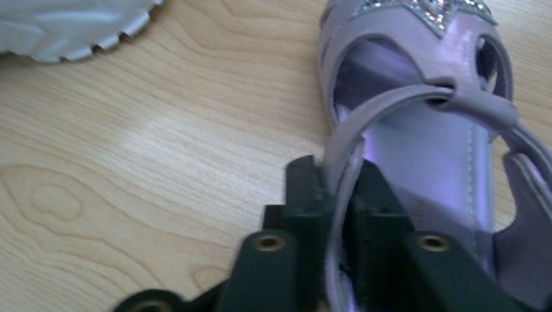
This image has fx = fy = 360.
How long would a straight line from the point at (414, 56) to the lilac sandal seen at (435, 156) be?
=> 5.9 centimetres.
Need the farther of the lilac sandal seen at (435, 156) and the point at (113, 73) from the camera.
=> The point at (113, 73).
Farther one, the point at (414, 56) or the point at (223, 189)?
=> The point at (223, 189).
